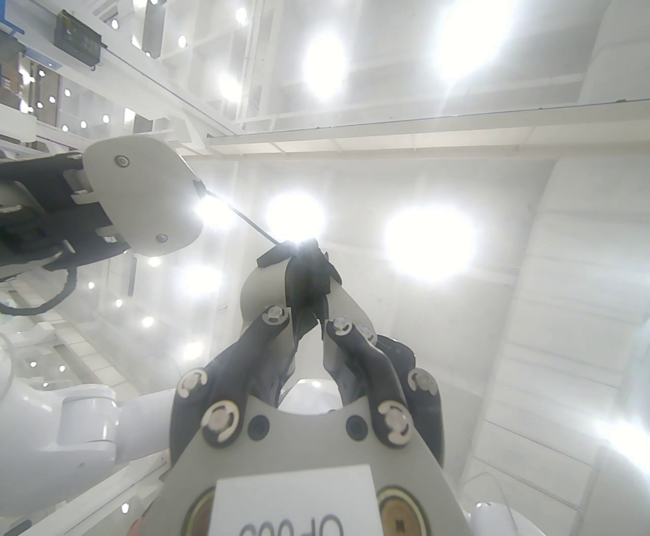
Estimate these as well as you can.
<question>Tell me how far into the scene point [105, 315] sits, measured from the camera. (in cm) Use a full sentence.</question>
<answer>The distance from the camera to point [105, 315] is 621.5 cm.</answer>
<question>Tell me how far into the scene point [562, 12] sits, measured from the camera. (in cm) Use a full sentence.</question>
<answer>The distance from the camera to point [562, 12] is 347.3 cm.</answer>
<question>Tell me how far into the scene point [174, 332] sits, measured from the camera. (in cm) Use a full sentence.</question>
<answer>The distance from the camera to point [174, 332] is 543.4 cm.</answer>
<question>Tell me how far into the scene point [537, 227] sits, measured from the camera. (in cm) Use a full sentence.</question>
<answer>The distance from the camera to point [537, 227] is 394.3 cm.</answer>
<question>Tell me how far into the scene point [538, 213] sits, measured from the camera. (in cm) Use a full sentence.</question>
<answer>The distance from the camera to point [538, 213] is 394.6 cm.</answer>
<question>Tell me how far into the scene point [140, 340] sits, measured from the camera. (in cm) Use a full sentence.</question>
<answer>The distance from the camera to point [140, 340] is 584.0 cm.</answer>
